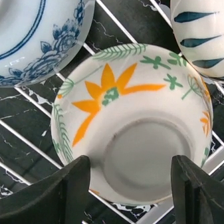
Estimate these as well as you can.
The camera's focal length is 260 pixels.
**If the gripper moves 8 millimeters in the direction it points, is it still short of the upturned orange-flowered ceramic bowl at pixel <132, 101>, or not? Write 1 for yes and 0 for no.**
1

